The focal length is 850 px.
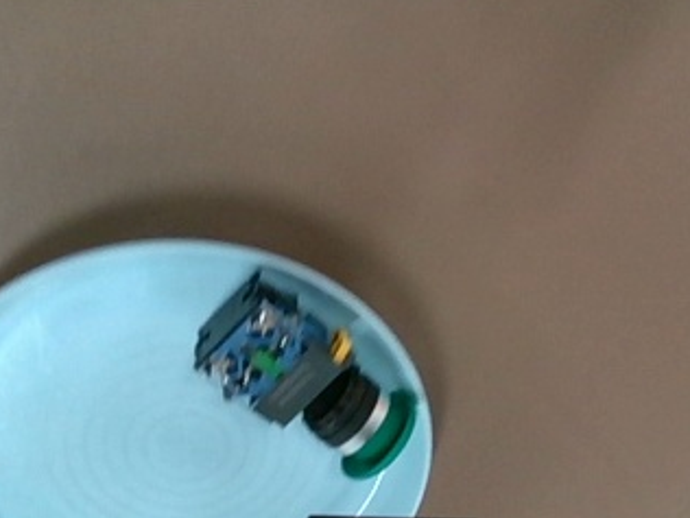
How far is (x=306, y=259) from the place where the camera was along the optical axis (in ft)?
1.00

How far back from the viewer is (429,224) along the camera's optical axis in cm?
30.6

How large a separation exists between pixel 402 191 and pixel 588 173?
0.227ft

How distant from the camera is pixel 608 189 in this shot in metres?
0.31

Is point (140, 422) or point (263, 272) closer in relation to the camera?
point (263, 272)

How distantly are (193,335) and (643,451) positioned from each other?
0.20 meters

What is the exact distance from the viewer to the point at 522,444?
0.35 meters

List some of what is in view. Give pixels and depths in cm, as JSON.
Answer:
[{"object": "blue plate", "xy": [18, 466], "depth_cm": 32.4}]

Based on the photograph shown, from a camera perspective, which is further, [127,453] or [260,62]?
[127,453]

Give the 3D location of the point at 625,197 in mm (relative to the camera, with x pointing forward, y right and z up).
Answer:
(310, 105, 23)

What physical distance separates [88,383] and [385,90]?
0.15 meters

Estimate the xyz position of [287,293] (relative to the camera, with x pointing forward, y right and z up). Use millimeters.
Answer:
(296, -19, -12)

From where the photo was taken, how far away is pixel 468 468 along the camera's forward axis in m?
0.35

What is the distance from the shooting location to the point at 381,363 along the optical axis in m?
0.31

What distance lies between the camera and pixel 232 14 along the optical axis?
27.0 centimetres

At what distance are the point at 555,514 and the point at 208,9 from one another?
25.6 cm

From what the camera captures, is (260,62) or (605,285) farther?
(605,285)

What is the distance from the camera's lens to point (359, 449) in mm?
302
